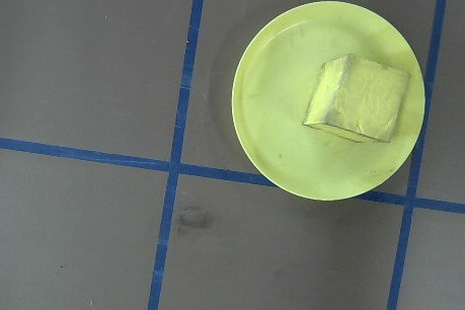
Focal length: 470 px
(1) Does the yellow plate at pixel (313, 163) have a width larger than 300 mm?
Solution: no
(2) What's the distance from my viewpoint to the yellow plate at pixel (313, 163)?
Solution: It's about 18 in away.
